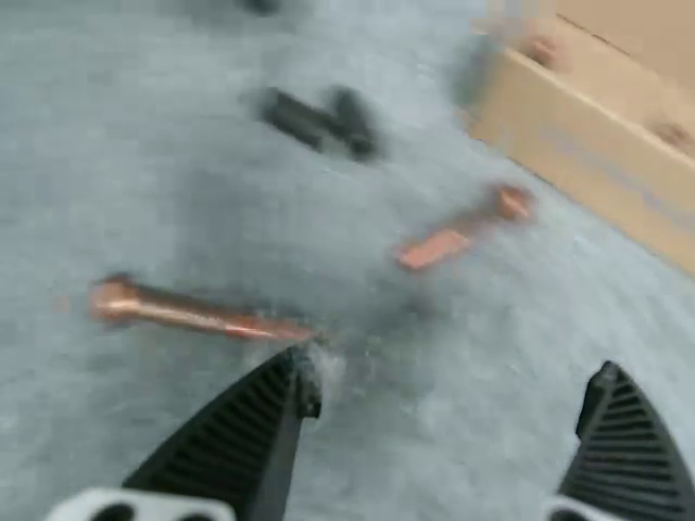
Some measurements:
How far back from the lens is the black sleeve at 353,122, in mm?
226 millimetres.
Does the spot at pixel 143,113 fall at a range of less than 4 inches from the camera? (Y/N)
N.
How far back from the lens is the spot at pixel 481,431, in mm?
185 millimetres.
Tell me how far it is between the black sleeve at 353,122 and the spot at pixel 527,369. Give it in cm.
13.2 centimetres.
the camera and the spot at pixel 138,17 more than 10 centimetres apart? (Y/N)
Y.
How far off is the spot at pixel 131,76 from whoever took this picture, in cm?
22.9 centimetres.
